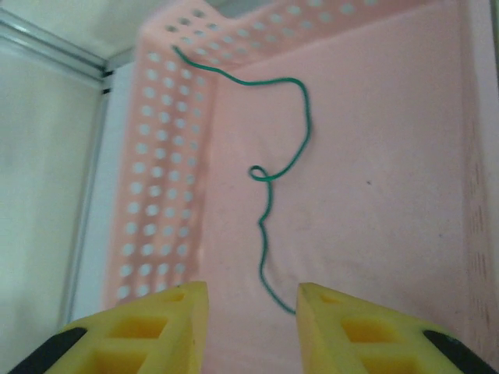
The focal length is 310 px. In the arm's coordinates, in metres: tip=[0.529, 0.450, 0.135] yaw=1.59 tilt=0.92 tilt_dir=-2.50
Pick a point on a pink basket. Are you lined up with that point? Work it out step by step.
Pink basket: at (164, 156)
Spot straight below the gripper: (365, 279)
Error right in the image ~ -0.132 m
Error up in the image ~ 0.090 m
Image right, in the arm's axes = (cos(yaw), sin(yaw)) = (cos(1.59), sin(1.59)) = (-0.019, 1.000)
Image up, in the arm's axes = (-sin(yaw), cos(yaw)) = (-1.000, -0.019)
Move = error right * image right + error up * image up = -0.132 * (-0.019, 1.000) + 0.090 * (-1.000, -0.019) = (-0.087, -0.134) m
Target = tip + move = (0.529, 0.450) + (-0.087, -0.134) = (0.442, 0.316) m
Length of the move = sqrt((-0.087)**2 + (-0.134)**2) = 0.160 m
Lined up (within 0.02 m)? 0.160 >= 0.02, so no
